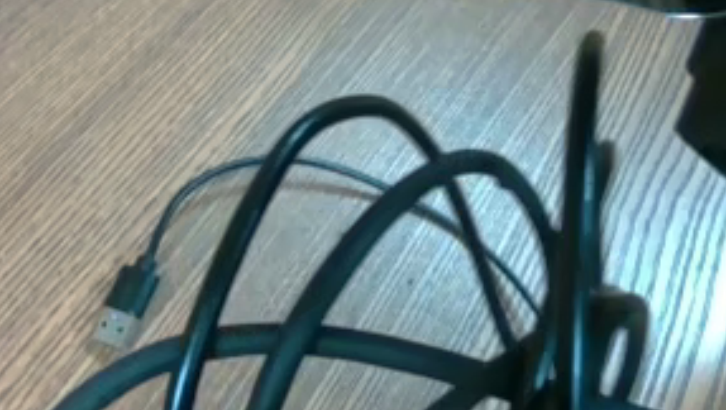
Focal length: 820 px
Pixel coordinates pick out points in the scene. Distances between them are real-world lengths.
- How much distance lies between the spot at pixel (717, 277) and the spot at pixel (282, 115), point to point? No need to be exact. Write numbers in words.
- twenty-two centimetres
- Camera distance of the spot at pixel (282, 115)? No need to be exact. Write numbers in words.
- thirty-six centimetres
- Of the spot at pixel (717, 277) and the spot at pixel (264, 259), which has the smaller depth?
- the spot at pixel (264, 259)
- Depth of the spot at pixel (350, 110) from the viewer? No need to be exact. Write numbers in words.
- thirty-seven centimetres
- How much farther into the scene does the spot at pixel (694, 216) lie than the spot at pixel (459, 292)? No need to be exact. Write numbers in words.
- six centimetres
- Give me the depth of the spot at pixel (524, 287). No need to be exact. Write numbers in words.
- thirty-six centimetres
